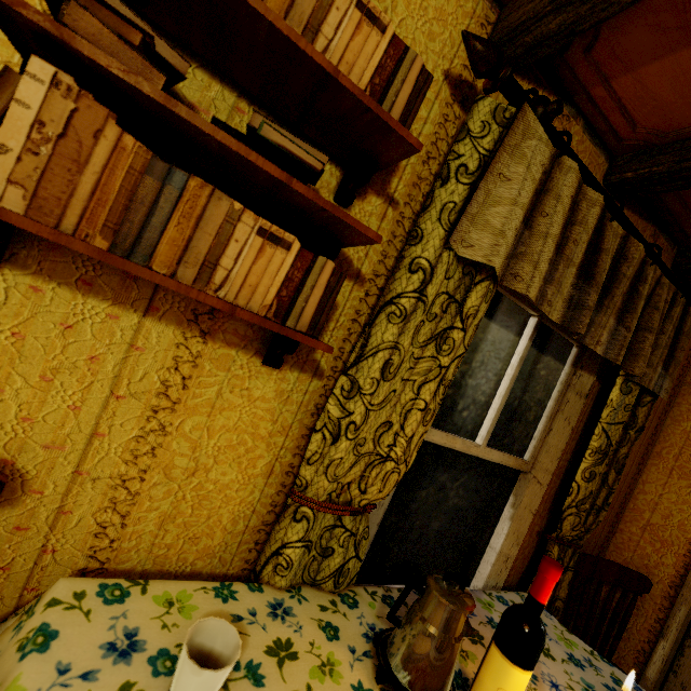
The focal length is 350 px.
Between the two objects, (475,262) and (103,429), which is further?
(475,262)

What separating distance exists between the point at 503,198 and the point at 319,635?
140 cm

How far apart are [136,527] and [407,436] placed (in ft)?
2.83

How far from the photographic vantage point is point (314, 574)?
1.14m

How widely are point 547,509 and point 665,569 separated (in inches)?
37.2

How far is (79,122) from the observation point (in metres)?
0.61

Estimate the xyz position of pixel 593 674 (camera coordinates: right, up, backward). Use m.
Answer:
(0.95, -1.26, -1.33)

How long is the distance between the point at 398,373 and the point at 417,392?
0.34 feet

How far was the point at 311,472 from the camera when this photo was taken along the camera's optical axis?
42.5 inches

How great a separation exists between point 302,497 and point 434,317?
2.35ft

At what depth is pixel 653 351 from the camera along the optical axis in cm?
169

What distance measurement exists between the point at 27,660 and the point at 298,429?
0.75 meters

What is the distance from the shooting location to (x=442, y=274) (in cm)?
108

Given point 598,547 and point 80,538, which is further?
point 598,547

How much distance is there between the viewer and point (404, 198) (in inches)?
46.2

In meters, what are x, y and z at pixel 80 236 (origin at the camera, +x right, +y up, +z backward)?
(-0.49, 0.20, -0.64)

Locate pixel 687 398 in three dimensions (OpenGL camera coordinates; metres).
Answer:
(2.28, -0.36, -2.31)

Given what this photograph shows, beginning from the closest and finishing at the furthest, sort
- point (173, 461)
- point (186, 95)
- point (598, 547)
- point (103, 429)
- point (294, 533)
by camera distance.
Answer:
point (186, 95), point (103, 429), point (173, 461), point (294, 533), point (598, 547)

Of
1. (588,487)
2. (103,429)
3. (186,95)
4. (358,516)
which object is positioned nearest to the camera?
(186,95)

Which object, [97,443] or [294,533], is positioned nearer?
[97,443]

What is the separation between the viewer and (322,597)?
43.9 inches

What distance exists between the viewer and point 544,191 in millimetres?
1164

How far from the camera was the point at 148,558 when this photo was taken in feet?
3.43
